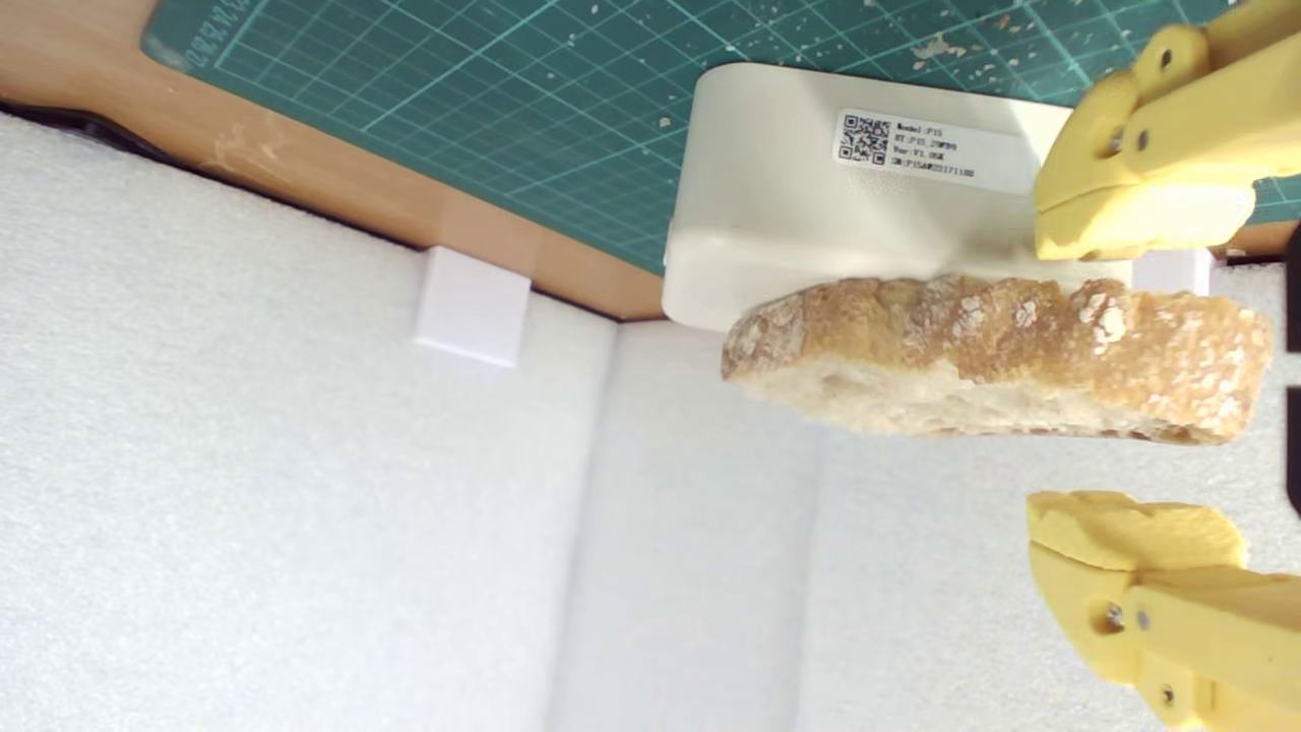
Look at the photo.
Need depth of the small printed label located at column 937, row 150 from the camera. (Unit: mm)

It's 240 millimeters away.

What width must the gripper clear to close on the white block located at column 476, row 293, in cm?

Around 8.0 centimeters across.

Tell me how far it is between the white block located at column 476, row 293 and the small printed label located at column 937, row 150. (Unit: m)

I get 0.378 meters.

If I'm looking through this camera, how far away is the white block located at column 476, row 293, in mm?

554 millimeters, roughly.

